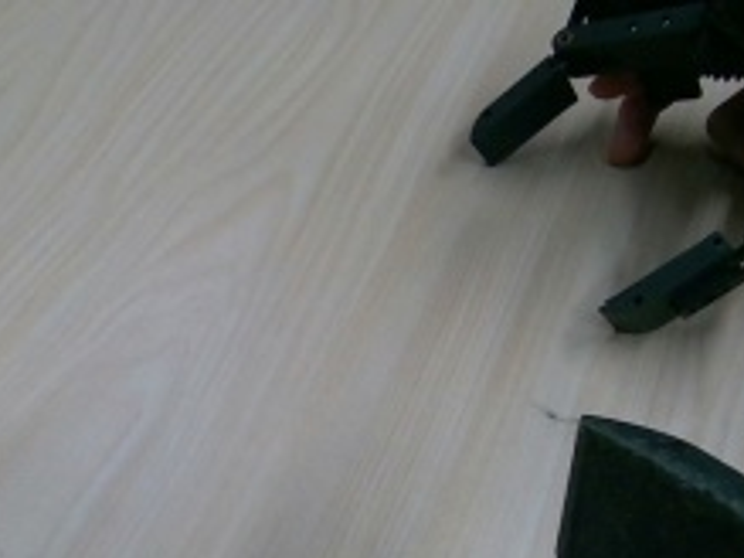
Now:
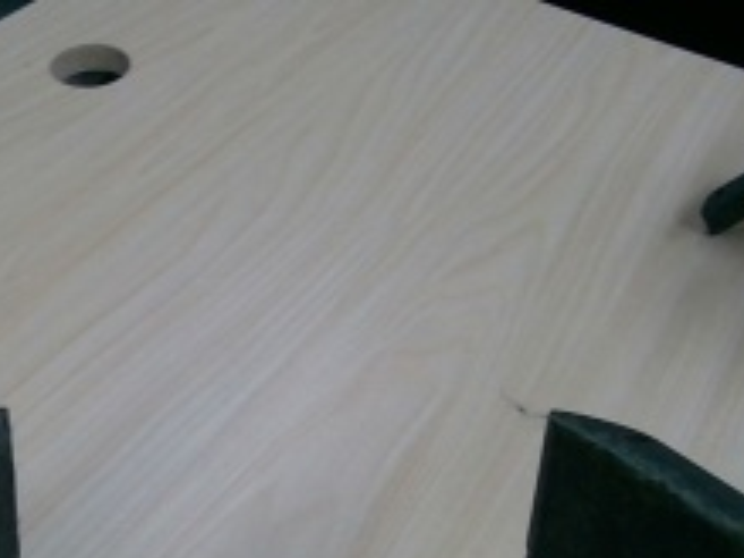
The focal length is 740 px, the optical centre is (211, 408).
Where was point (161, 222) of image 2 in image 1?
out of view
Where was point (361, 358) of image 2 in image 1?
[45, 383]
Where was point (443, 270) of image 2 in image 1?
[161, 249]
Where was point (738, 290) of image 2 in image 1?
[523, 231]
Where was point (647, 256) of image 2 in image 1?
[415, 201]
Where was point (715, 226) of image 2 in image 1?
[490, 155]
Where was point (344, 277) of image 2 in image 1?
[33, 274]
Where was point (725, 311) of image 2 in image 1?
[507, 259]
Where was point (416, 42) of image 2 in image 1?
out of view
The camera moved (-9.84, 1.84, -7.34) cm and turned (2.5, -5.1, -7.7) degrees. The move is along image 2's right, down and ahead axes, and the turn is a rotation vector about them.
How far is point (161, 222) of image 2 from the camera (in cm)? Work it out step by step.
Match in image 1: out of view, so can't triangulate
Estimated depth ~ 37.2 cm
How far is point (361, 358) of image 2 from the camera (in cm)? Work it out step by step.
Match in image 1: (45, 383)
Lens distortion: small
Without the rotation = (45, 383) rotated by (-2.5, 5.1, 7.7) degrees = (116, 398)
Disparity in x = 116 - 361 = -245 px
Pixels from centre = 116 - 211 = -95 px
Depth = (focal length * move right - pixels from centre * move ahead) / disparity = (740 * (-9.84) - (-95) * (-7.34)) / (-245) = (-7281.6 - 697.3) / (-245) = -7978.9 / (-245) = 32.6 cm
